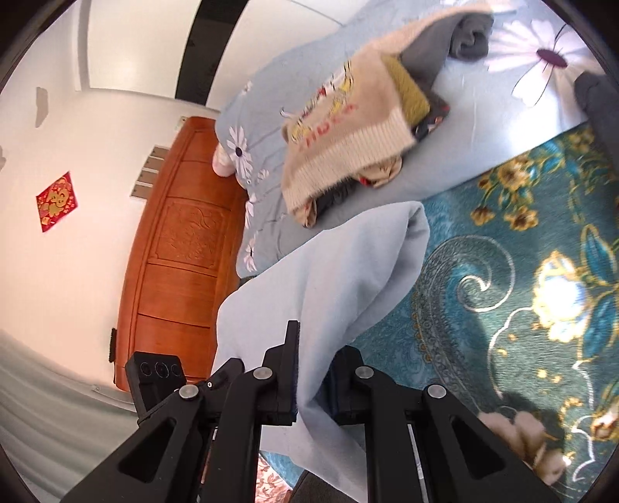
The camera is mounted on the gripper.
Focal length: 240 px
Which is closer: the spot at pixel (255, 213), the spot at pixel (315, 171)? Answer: the spot at pixel (315, 171)
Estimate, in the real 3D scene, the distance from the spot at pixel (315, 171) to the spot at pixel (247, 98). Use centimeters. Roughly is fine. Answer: 82 cm
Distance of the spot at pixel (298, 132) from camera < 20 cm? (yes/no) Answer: no
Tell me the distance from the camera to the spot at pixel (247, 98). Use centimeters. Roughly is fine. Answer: 86 cm
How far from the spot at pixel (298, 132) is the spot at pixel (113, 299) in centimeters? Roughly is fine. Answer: 130 cm
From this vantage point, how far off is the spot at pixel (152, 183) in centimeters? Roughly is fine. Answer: 123 cm
